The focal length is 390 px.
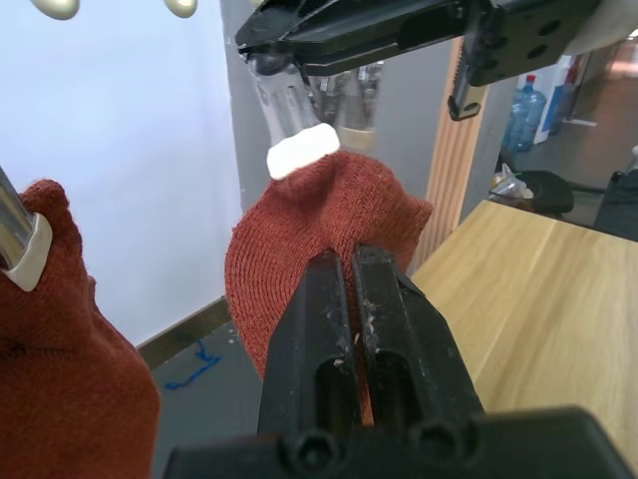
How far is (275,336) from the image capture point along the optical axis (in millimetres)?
74

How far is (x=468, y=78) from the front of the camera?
4.91 inches

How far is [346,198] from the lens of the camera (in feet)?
0.34

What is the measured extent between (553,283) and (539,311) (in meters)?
0.06

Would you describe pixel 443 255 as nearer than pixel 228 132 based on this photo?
Yes

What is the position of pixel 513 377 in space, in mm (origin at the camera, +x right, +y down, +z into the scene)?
(155, 114, 318)

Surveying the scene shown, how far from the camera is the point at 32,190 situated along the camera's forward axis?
0.384 ft

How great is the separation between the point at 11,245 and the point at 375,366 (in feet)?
0.35

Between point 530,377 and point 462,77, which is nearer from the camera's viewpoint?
point 462,77

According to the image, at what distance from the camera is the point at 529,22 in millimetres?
103

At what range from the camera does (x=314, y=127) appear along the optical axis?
12.0 centimetres

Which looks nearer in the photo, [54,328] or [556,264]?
[54,328]

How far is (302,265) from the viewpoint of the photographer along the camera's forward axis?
103 millimetres

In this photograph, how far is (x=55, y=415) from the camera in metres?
0.13

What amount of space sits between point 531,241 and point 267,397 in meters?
0.50

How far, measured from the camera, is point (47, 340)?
128mm

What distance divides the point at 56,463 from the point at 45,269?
0.230 ft

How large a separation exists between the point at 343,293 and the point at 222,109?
3.323 ft

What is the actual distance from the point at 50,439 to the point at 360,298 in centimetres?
13.0

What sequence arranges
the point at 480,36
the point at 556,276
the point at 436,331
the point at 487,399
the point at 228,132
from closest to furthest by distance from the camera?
the point at 436,331
the point at 480,36
the point at 487,399
the point at 556,276
the point at 228,132

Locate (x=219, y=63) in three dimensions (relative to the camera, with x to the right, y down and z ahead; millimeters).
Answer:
(-240, -403, 919)

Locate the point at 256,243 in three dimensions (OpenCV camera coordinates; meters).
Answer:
(-0.019, 0.002, 0.113)

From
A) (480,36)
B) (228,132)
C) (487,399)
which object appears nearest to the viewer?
(480,36)
